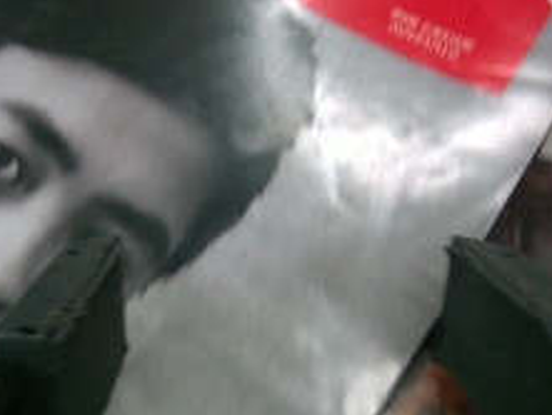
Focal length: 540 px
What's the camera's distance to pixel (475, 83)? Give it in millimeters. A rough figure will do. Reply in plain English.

I'd estimate 130 millimeters.

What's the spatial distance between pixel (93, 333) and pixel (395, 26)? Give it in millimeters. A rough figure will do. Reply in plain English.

Looks like 103 millimeters.

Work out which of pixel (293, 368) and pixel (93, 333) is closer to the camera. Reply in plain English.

The nearer one is pixel (93, 333).

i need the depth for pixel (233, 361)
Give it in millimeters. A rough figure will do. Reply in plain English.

Pixel (233, 361) sits about 107 millimeters away.

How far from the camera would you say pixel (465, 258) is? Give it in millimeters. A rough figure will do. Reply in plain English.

Maybe 86 millimeters.

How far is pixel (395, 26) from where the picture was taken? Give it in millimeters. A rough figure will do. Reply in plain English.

It's about 136 millimeters away.

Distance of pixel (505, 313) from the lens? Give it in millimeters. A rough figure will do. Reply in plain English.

It's about 76 millimeters away.

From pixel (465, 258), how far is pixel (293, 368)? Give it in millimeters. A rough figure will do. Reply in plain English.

roughly 40 millimeters

